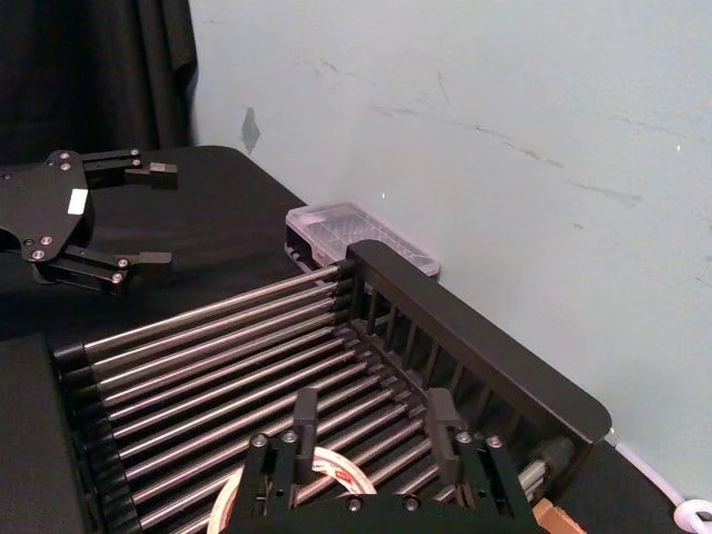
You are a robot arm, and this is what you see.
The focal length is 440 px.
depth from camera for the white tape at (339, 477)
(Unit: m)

Roughly 0.264 m.

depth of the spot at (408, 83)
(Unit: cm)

Roughly 39.9 cm from the viewpoint.

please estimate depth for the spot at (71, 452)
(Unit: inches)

Looks like 7.4 in.

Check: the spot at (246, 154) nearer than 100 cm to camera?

Yes

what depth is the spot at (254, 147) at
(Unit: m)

0.731 m.

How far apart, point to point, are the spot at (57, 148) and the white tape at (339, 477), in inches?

I get 33.5 in.

